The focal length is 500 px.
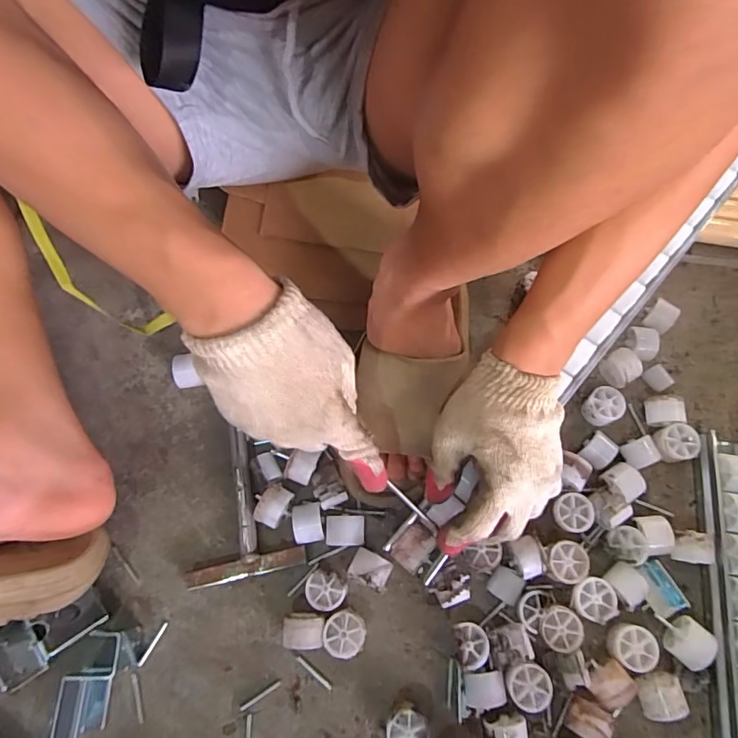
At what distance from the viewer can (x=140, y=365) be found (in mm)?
523

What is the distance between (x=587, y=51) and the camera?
0.155 metres

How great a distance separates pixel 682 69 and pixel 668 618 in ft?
1.484

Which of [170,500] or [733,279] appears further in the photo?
[733,279]

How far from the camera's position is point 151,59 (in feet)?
1.242

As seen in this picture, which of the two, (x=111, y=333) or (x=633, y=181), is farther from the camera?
(x=111, y=333)

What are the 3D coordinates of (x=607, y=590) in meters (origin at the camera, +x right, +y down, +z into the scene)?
(0.207, 0.192, 0.424)

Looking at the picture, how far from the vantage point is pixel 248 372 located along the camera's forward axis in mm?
302

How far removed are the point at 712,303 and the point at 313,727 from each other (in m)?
0.584

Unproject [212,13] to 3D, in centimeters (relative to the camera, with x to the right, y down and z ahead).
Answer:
(-11.1, -25.2, 36.2)

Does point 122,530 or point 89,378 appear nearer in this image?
point 122,530

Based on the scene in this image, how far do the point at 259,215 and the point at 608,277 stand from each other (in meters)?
0.376

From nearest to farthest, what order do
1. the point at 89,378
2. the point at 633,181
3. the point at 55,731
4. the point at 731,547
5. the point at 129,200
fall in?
the point at 633,181
the point at 129,200
the point at 55,731
the point at 731,547
the point at 89,378

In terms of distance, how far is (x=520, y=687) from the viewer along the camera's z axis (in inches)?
15.91

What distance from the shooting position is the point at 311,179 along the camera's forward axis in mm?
553

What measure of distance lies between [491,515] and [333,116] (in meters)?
0.328

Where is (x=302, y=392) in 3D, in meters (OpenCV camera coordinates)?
(-0.040, 0.015, 0.305)

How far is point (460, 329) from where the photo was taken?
48.6cm

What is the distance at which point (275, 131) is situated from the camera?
43.2 centimetres

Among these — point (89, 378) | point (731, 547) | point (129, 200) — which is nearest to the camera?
point (129, 200)

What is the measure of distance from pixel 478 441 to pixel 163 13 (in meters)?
0.373

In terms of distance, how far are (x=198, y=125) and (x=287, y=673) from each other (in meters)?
0.481

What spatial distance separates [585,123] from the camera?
0.580 feet
